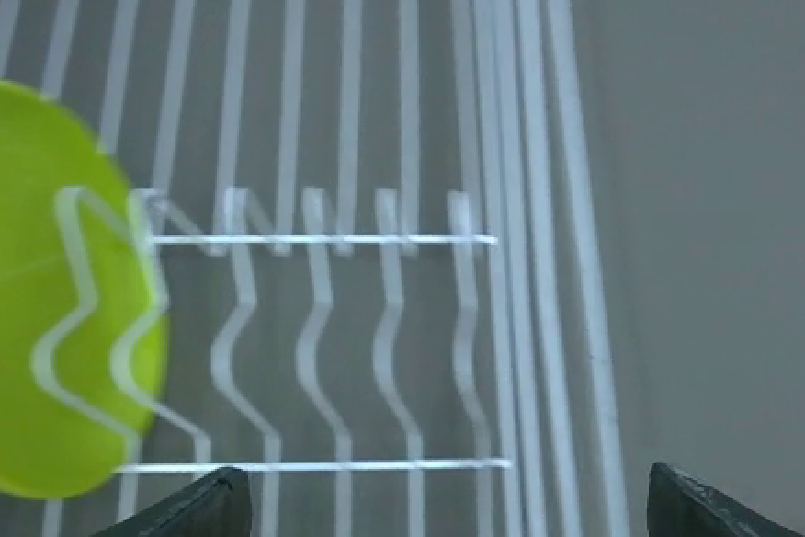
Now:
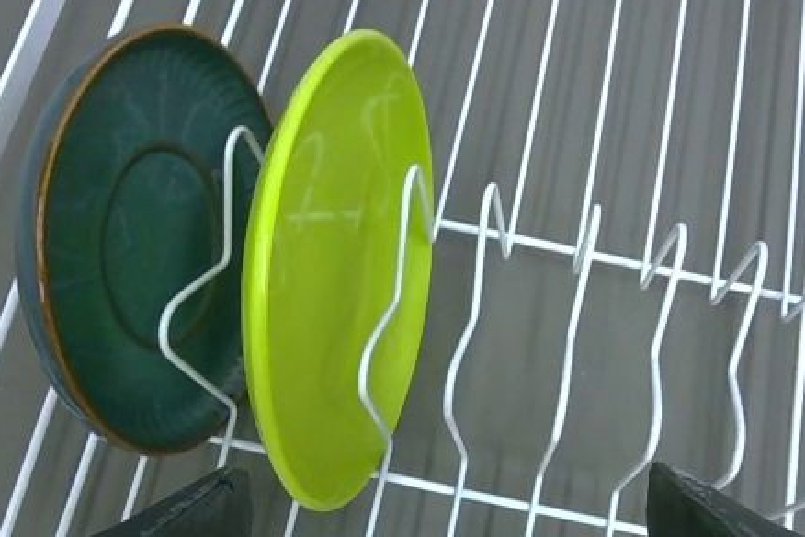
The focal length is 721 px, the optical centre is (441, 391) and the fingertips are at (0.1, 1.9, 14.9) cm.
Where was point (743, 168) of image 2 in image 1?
[431, 134]
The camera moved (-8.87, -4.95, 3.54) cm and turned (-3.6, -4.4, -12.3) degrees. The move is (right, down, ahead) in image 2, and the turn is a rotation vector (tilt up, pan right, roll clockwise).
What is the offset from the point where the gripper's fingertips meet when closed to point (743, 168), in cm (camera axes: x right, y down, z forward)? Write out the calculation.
In image 1: (431, 134)
Lens distortion: small
With the camera's turn undone = (431, 134) rotated by (3.6, 4.4, 12.3) degrees = (548, 91)
Shift in x = 548 - 743 = -195 px
Pixels from centre = 548 - 441 = 107 px
Depth = (focal length * move right - pixels from centre * move ahead) / shift = (721 * (-8.87) - 107 * 3.54) / (-195) = (-6395.27 - 378.78) / (-195) = -6774.05 / (-195) = 34.7 cm
Right of the camera: about 14.7 cm
Down from the camera: about -10.9 cm
From the fingertips = (right, down, depth) - fingertips = (14.7, -10.9, 34.7) - (0.1, 1.9, 14.9) = (14.6, -12.8, 19.8) cm
Between the fingers? no
